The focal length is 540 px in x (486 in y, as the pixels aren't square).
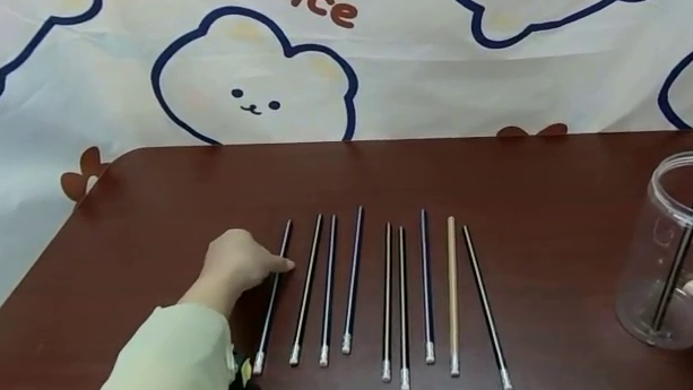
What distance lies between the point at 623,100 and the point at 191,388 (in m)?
0.544

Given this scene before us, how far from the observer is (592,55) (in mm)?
563

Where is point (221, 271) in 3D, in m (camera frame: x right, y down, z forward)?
(-0.101, 0.068, 0.461)

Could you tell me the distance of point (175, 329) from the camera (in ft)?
1.308

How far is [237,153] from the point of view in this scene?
29.42 inches

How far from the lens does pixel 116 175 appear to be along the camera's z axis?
0.741 metres

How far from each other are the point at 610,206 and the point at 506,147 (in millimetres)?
150

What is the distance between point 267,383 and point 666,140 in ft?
1.852

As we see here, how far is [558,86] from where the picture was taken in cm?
59.7

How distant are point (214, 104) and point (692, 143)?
23.92 inches

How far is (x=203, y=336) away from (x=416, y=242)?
0.810 feet

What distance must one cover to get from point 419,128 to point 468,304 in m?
0.259

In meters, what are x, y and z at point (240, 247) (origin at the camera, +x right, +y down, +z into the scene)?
(-0.094, 0.051, 0.500)

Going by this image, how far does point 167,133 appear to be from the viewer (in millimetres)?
736

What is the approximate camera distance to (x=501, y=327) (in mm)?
480

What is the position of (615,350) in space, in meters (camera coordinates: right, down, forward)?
(0.226, 0.145, 0.453)

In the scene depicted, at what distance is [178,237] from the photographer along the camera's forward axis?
0.630 metres

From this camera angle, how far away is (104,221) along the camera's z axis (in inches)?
26.26
